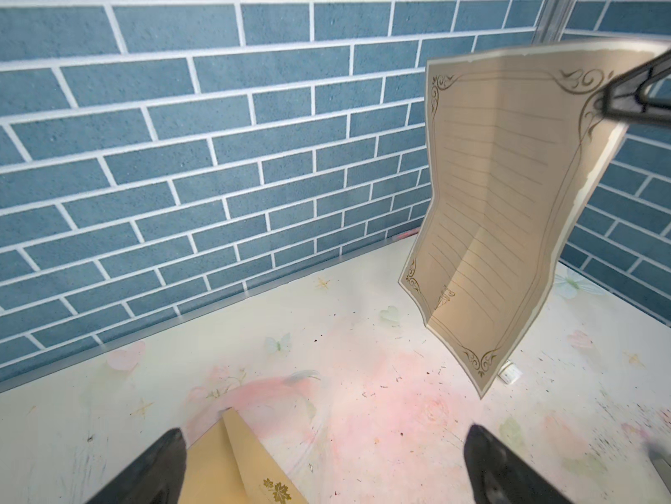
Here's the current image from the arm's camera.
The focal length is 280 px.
How far is the spot at pixel x=377, y=398 located from the spot at pixel x=111, y=130 (centimeters)?
=> 45.1 centimetres
What's the camera depth reading for the spot at pixel x=71, y=53 (centimeters)?
=> 28.1 centimetres
I'm wondering how far the spot at pixel x=71, y=53 is from the spot at pixel x=322, y=67. Measure in centimeters.
=> 27.7 centimetres
Can you tell if the spot at pixel x=111, y=130 is closer to the camera than the spot at pixel x=327, y=118?
=> Yes
Estimate how far from the lens the spot at pixel x=377, y=398 is. Measure in centimeters.
=> 37.7 centimetres
Which one is closer up, the spot at pixel x=322, y=67 or the spot at pixel x=340, y=128?
=> The spot at pixel x=322, y=67
the camera and the spot at pixel x=332, y=39 more than 80 centimetres apart?
=> No
The spot at pixel x=340, y=128 and the spot at pixel x=327, y=118: distance (centimeters)?
=> 2.9 centimetres
